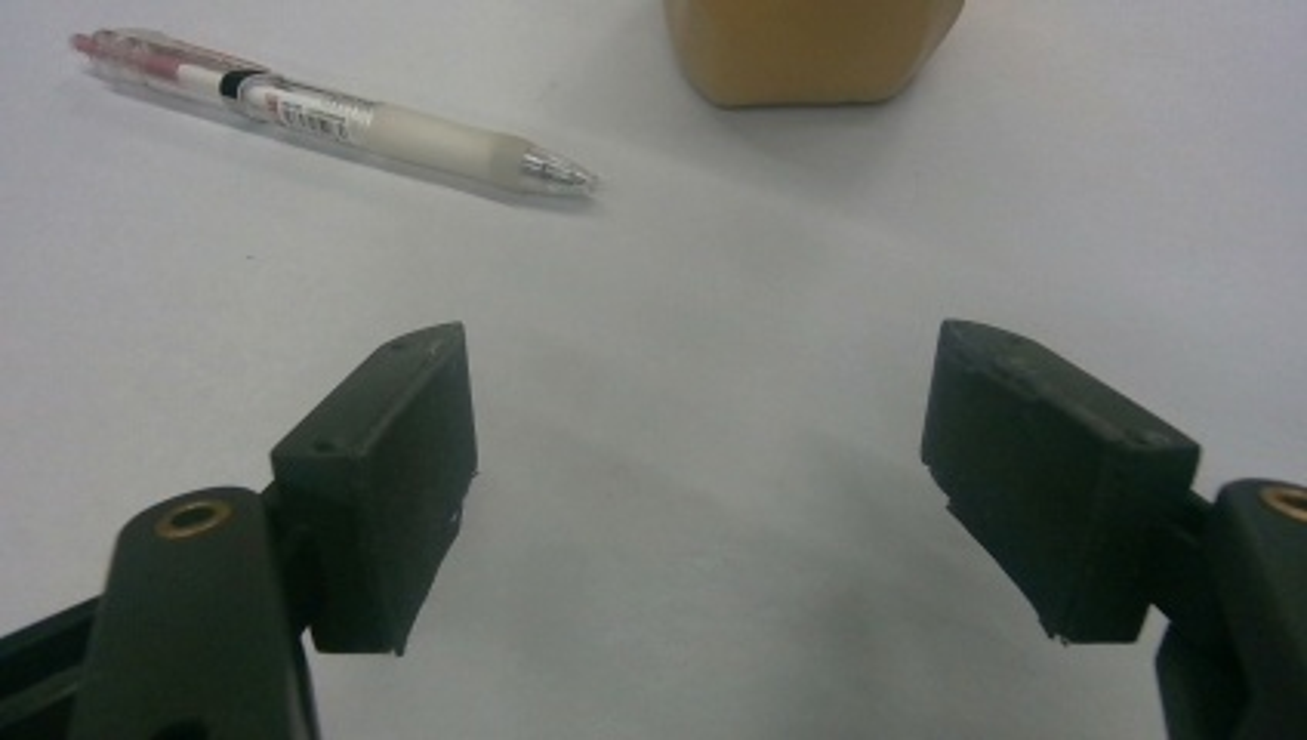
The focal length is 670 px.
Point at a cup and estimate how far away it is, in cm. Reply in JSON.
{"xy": [809, 47], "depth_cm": 14.4}
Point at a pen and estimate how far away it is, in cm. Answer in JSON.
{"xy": [331, 109], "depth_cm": 15.5}
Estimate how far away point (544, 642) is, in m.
0.11
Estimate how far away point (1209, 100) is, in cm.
16.2
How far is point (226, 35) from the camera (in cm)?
18.5
